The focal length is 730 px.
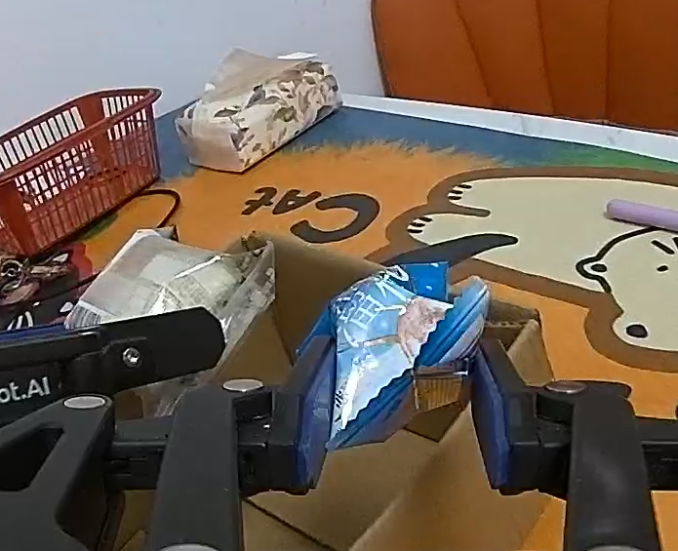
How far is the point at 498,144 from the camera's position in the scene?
569mm

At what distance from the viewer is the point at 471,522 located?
22.3 cm

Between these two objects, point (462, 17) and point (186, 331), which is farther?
point (462, 17)

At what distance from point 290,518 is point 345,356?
19.9 centimetres

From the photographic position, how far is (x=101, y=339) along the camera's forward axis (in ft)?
0.553

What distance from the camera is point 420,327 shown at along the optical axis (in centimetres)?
14.2

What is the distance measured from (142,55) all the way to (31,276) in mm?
377

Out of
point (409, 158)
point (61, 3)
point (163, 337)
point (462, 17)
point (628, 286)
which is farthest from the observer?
point (462, 17)

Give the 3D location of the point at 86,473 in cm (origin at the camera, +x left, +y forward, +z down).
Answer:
(3.0, 8.1, 2.4)

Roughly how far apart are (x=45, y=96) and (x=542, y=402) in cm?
80.1

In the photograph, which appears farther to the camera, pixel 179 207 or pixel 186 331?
pixel 179 207

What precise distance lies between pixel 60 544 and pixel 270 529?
267 millimetres

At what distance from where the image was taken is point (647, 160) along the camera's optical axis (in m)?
0.487

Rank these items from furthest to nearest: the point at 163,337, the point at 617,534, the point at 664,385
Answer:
the point at 664,385 → the point at 163,337 → the point at 617,534

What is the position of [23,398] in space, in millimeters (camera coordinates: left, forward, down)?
(68, 146, 28)

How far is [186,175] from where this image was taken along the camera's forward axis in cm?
68.5

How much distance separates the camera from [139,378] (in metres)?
0.178

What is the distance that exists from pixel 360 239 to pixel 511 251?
11.1 centimetres

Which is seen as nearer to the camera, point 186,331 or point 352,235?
point 186,331

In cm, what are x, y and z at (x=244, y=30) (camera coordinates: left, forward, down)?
(13.0, 92.6, -32.1)

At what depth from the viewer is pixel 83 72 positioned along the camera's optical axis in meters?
0.801

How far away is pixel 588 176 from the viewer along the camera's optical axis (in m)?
0.494
